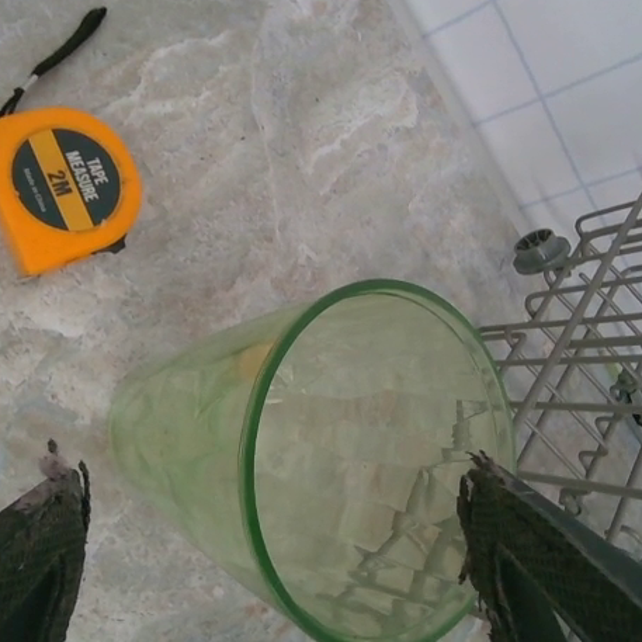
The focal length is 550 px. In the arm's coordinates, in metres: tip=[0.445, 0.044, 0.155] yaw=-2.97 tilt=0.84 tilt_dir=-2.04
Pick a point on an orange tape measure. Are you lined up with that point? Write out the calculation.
Orange tape measure: pixel (52, 187)
Spot straight below the gripper: (238, 486)
Offset right in the image ≈ -0.016 m
Offset up in the image ≈ 0.096 m
Image right, in the arm's axes = (cos(yaw), sin(yaw)) = (cos(-2.97), sin(-2.97)) = (-0.985, -0.171)
Image up, in the arm's axes = (-sin(yaw), cos(yaw)) = (0.171, -0.985)
Move = offset right × image right + offset up × image up = -0.016 × (-0.985, -0.171) + 0.096 × (0.171, -0.985) = (0.032, -0.092) m
New position = tip + move = (0.445, 0.044) + (0.032, -0.092) = (0.477, -0.048) m
Length of the move = √(0.032² + (-0.092)²) = 0.097 m
Lined up (within 0.02 m)? 0.097 ≥ 0.02, so no
